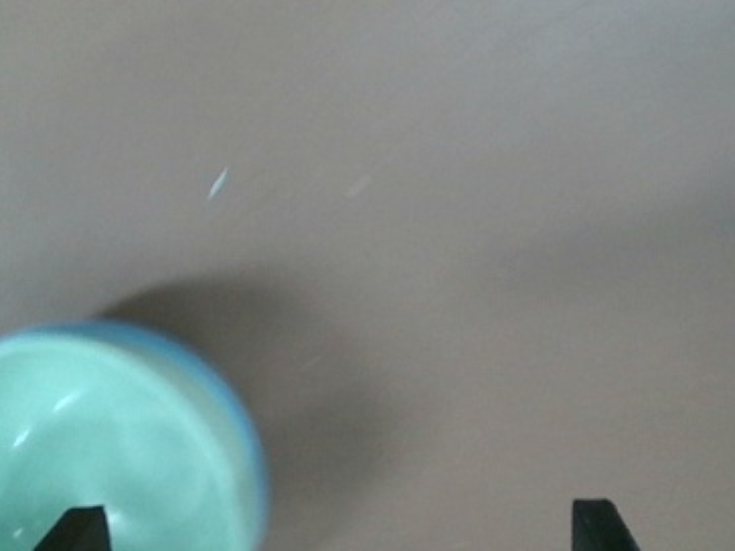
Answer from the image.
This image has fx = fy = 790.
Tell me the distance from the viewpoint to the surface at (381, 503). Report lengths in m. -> 0.349
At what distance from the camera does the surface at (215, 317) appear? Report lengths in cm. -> 33.4
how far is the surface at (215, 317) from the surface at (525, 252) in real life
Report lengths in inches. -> 5.3
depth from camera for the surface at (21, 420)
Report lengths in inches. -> 11.6
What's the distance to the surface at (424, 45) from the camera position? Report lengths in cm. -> 31.5
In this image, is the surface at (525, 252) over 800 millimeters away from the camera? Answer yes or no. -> No.
